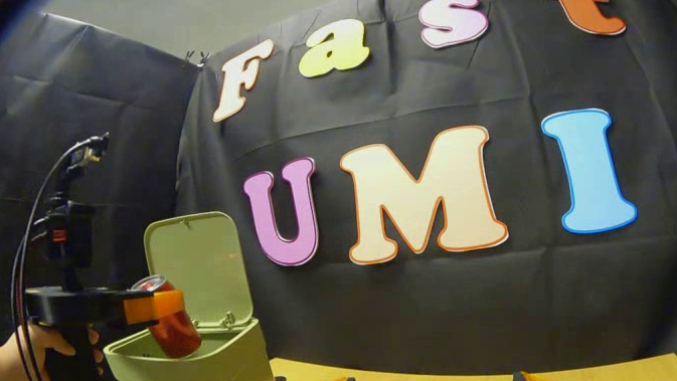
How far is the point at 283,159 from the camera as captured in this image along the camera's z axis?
0.944 metres

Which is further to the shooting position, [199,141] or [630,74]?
[199,141]

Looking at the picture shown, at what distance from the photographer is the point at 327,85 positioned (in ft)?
3.028

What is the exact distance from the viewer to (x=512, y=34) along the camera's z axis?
66.8 cm

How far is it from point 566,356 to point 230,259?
690 mm

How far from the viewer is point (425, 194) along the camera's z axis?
69.5cm

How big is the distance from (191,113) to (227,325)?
1.160 meters

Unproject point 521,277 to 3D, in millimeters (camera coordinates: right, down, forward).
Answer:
(362, 196, 545)

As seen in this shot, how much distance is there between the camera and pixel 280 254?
34.99 inches

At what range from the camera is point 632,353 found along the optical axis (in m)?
0.373

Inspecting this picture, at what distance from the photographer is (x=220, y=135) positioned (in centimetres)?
115.0

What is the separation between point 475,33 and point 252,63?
2.660 feet

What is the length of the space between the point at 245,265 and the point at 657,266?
109.0 cm

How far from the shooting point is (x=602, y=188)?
48.5 centimetres

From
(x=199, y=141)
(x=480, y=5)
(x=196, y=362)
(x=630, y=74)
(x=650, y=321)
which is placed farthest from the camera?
(x=199, y=141)

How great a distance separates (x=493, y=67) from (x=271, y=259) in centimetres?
82.9

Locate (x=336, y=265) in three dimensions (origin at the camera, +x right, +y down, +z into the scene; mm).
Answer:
(-10, 209, 783)

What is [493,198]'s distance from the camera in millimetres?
611

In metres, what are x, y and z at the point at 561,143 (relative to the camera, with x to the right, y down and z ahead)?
(0.451, -0.131, 0.550)

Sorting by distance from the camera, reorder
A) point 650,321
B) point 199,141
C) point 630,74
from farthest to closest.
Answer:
point 199,141 > point 630,74 > point 650,321

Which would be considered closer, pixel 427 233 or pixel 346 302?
pixel 427 233

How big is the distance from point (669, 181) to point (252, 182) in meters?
1.104

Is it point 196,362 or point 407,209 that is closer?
point 196,362
